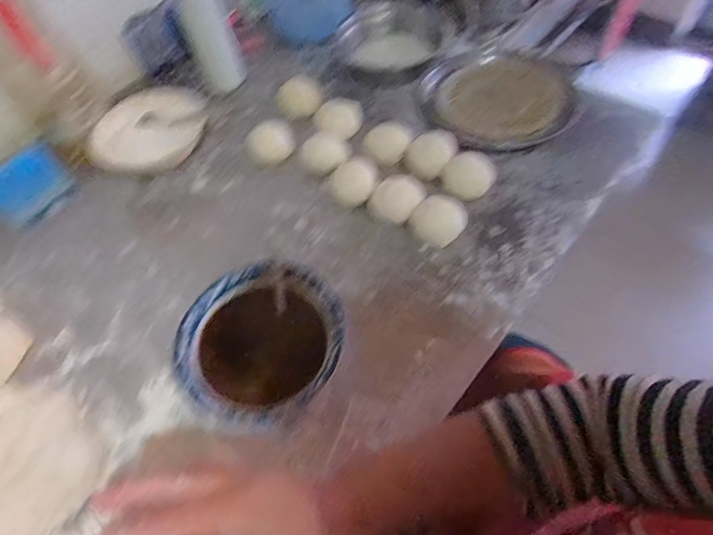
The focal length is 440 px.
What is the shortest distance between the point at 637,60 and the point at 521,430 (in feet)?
8.982

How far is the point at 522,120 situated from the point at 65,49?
28.09 inches

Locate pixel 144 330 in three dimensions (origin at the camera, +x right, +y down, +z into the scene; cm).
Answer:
(-25.8, 7.6, 54.0)

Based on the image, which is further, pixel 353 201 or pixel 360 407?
pixel 353 201

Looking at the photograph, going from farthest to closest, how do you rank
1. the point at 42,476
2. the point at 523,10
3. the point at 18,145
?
1. the point at 523,10
2. the point at 18,145
3. the point at 42,476

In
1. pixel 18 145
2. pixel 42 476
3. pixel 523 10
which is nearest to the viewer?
pixel 42 476

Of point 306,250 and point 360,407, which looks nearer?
point 360,407

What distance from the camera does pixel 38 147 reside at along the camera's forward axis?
2.163 feet

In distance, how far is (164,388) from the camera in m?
0.502

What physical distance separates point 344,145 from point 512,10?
0.804 m

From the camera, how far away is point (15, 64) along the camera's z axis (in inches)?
24.62

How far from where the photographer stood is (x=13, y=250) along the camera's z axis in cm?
61.3

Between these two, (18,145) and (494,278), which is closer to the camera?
(494,278)

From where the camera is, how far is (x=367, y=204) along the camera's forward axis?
0.585 m

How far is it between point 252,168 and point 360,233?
21.1cm

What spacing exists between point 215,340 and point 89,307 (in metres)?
0.201

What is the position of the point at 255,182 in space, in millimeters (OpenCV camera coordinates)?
(-151, -128, 663)

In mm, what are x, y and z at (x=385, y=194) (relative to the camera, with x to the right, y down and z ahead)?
(38, -96, 581)

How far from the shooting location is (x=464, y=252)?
54.3 cm

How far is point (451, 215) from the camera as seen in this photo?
553 mm

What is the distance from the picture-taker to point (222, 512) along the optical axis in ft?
0.906

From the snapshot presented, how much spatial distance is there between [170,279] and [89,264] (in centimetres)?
11.4

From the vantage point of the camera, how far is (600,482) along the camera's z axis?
0.300m
